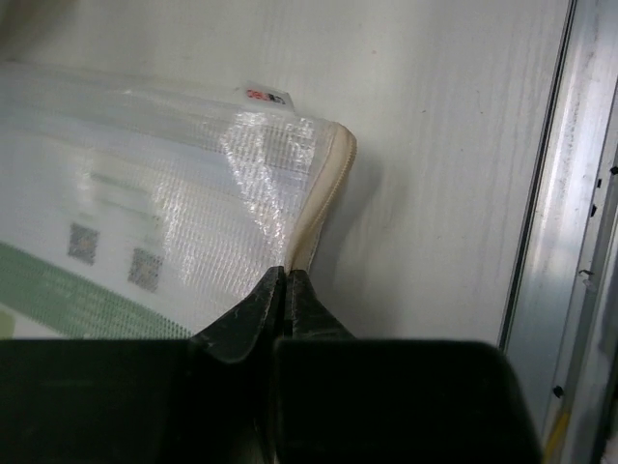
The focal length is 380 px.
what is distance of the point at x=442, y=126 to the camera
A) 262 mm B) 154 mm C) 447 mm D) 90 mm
B)
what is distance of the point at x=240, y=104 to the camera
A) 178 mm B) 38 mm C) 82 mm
A)
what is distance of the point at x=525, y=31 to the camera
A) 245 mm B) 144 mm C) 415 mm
B)
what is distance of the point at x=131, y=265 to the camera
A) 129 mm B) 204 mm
B)
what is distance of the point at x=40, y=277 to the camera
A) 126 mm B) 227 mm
B)
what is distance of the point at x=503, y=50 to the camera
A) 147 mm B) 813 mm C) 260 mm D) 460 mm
A)
